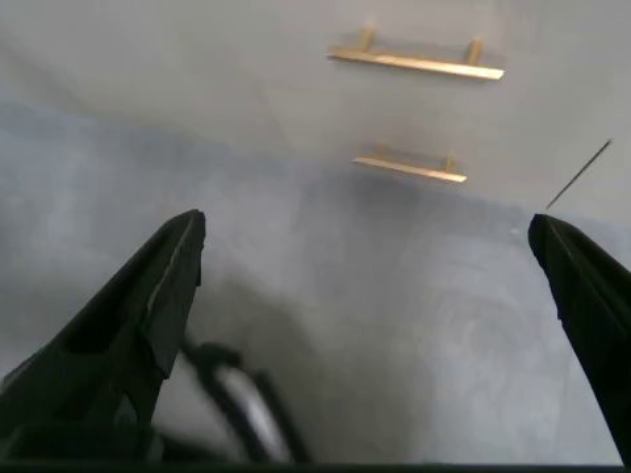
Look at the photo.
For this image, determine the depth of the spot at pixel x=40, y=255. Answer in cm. About 88.0 cm
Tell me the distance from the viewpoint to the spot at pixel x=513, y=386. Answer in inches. About 25.7 in
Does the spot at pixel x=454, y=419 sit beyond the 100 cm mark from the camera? No
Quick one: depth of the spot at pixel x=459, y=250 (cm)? About 70.8 cm
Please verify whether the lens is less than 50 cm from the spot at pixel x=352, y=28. Yes
